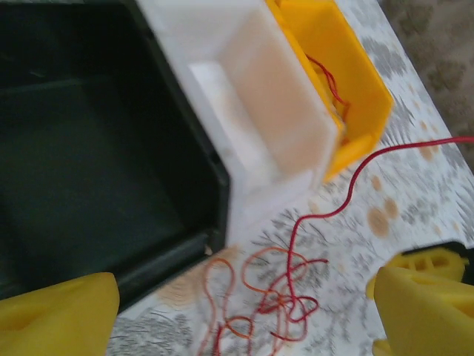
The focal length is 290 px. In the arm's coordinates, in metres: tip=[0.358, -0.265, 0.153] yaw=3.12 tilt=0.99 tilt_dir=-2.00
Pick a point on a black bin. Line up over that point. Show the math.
Black bin: at (89, 163)
Spot straight below the gripper: (145, 297)
Error right in the image ≈ -0.053 m
Error up in the image ≈ 0.090 m
Image right, in the arm's axes = (cos(yaw), sin(yaw)) = (cos(3.12), sin(3.12)) = (-1.000, 0.022)
Image up, in the arm's axes = (-sin(yaw), cos(yaw)) = (-0.022, -1.000)
Move = error right · image right + error up · image up = -0.053 · (-1.000, 0.022) + 0.090 · (-0.022, -1.000) = (0.051, -0.091) m
Target = tip + move = (0.358, -0.265) + (0.051, -0.091) = (0.409, -0.356) m
Distance to move = √(0.051² + (-0.091)²) = 0.104 m
Already lined up (within 0.02 m)? 0.104 ≥ 0.02, so no
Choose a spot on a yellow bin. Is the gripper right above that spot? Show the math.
Yellow bin: at (366, 111)
Spot straight below the gripper: (145, 297)
Error right in the image ≈ 0.220 m
Error up in the image ≈ 0.202 m
Image right, in the arm's axes = (cos(yaw), sin(yaw)) = (cos(3.12), sin(3.12)) = (-1.000, 0.022)
Image up, in the arm's axes = (-sin(yaw), cos(yaw)) = (-0.022, -1.000)
Move = error right · image right + error up · image up = 0.220 · (-1.000, 0.022) + 0.202 · (-0.022, -1.000) = (-0.224, -0.197) m
Target = tip + move = (0.358, -0.265) + (-0.224, -0.197) = (0.134, -0.462) m
Distance to move = √((-0.224)² + (-0.197)²) = 0.298 m
Lined up (within 0.02 m)? 0.298 ≥ 0.02, so no
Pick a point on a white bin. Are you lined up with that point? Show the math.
White bin: at (259, 89)
Spot straight below the gripper: (145, 297)
Error right in the image ≈ 0.081 m
Error up in the image ≈ 0.192 m
Image right, in the arm's axes = (cos(yaw), sin(yaw)) = (cos(3.12), sin(3.12)) = (-1.000, 0.022)
Image up, in the arm's axes = (-sin(yaw), cos(yaw)) = (-0.022, -1.000)
Move = error right · image right + error up · image up = 0.081 · (-1.000, 0.022) + 0.192 · (-0.022, -1.000) = (-0.085, -0.190) m
Target = tip + move = (0.358, -0.265) + (-0.085, -0.190) = (0.273, -0.455) m
Distance to move = √((-0.085)² + (-0.190)²) = 0.208 m
Lined up (within 0.02 m)? 0.208 ≥ 0.02, so no
